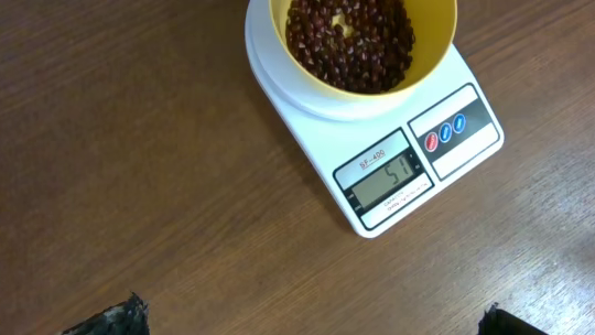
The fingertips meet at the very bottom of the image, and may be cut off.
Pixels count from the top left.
The bowl @ 434,34 within 520 millimetres of the fingers' ends? Yes
What is the separation between the fingertips and the scale @ 451,82 (millimetres)? A rough figure will do. Reply in plain English. Distance from the fingertips to the scale @ 451,82: 259 millimetres.
